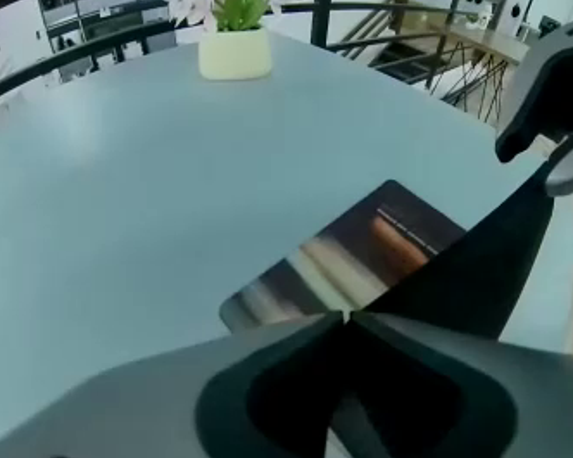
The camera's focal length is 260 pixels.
| distance from camera to the plant pot at column 235, row 50 (cm) | 34.6 |
| measured depth of point column 475, row 101 (cm) | 182.6 |
| farther object (point column 323, row 54 | point column 145, row 232) | point column 323, row 54 |
